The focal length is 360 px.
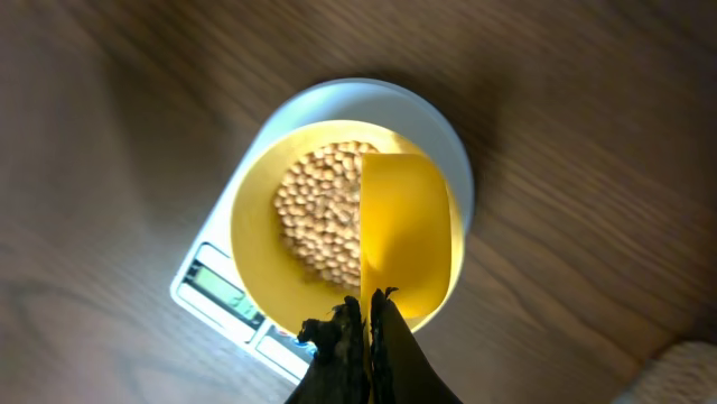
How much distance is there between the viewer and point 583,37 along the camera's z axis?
0.231 meters

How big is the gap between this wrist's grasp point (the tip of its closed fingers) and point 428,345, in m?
0.204

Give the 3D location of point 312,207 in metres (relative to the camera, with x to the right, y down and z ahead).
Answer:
(-0.026, 0.004, 0.216)

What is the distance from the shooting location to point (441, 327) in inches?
10.71

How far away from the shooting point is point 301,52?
0.818 feet

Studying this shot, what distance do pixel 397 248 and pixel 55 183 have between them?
0.304 metres

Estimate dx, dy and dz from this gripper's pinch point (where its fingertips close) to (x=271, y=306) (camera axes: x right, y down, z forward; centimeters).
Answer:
(-4.5, 2.3, 10.2)

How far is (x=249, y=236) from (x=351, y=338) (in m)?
0.134

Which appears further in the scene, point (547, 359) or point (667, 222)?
point (547, 359)

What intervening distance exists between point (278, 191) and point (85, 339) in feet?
0.785

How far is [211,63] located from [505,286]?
26.5 centimetres

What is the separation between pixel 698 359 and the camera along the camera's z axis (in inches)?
9.16

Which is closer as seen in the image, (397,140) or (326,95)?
(397,140)

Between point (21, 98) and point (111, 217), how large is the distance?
0.111 m

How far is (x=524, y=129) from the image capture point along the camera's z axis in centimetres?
24.3

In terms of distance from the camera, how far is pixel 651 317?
0.839 feet

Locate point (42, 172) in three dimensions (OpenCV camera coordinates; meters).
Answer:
(-0.246, -0.022, 0.283)

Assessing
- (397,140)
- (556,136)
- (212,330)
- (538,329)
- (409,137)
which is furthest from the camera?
(212,330)

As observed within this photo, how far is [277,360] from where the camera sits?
0.272 metres

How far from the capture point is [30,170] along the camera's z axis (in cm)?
28.4

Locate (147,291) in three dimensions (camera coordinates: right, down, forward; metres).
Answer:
(-0.167, 0.073, 0.291)

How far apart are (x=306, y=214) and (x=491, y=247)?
13.5 centimetres

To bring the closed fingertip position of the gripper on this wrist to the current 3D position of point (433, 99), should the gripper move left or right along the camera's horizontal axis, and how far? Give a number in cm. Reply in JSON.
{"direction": "right", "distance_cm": 5.3}

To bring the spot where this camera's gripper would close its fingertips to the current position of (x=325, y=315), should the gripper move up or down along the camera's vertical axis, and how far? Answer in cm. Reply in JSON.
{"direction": "down", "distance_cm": 3.2}

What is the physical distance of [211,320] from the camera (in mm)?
273

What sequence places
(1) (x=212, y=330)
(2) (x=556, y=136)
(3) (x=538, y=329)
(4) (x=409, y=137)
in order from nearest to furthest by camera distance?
(4) (x=409, y=137)
(2) (x=556, y=136)
(3) (x=538, y=329)
(1) (x=212, y=330)

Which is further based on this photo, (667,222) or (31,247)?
(31,247)
